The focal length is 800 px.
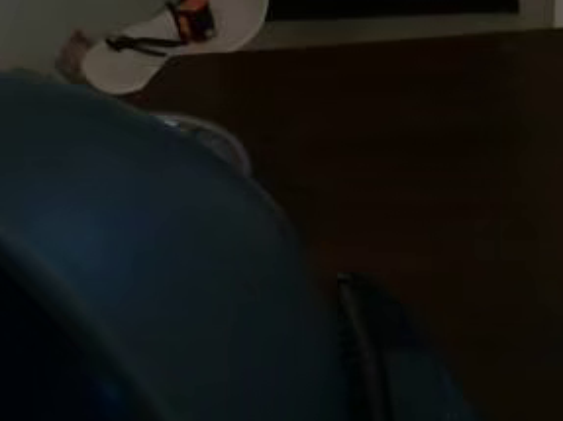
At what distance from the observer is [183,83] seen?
629 mm

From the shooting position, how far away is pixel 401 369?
0.080 metres

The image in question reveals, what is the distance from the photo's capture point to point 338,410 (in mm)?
76

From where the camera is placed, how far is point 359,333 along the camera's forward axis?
85 millimetres
